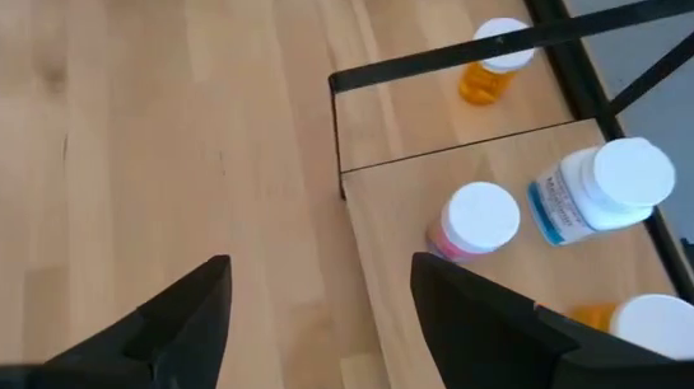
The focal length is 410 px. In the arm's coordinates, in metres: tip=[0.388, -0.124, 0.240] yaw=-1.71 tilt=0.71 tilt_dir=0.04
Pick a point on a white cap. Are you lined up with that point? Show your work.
White cap: pixel (655, 319)
Where the gripper would land if lowered vertically: (346, 325)
Error right in the picture: about 0.158 m
Error up in the picture: about -0.005 m
Picture right, in the arm's axes = (cos(yaw), sin(yaw)) = (cos(-1.71), sin(-1.71)) = (-0.139, -0.990)
Picture up, in the arm's axes = (-sin(yaw), cos(yaw)) = (0.990, -0.139)
Move = error right * picture right + error up * picture up = 0.158 * (-0.139, -0.990) + (-0.005) * (0.990, -0.139) = (-0.027, -0.156) m
New position = tip + move = (0.388, -0.124) + (-0.027, -0.156) = (0.361, -0.280) m
Length of the move = sqrt((-0.027)^2 + (-0.156)^2) = 0.158 m
Lined up (within 0.02 m)? 0.158 >= 0.02, so no
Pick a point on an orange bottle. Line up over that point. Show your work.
Orange bottle: pixel (488, 74)
Where the gripper would land if lowered vertically: (346, 325)
Error right in the picture: about 0.125 m
Error up in the picture: about 0.192 m
Picture right, in the arm's axes = (cos(yaw), sin(yaw)) = (cos(-1.71), sin(-1.71)) = (-0.139, -0.990)
Picture up, in the arm's axes = (-sin(yaw), cos(yaw)) = (0.990, -0.139)
Move = error right * picture right + error up * picture up = 0.125 * (-0.139, -0.990) + 0.192 * (0.990, -0.139) = (0.173, -0.150) m
New position = tip + move = (0.388, -0.124) + (0.173, -0.150) = (0.561, -0.274) m
Length of the move = sqrt(0.173^2 + (-0.150)^2) = 0.229 m
Lined up before moving (within 0.02 m)? 0.229 >= 0.02, so no
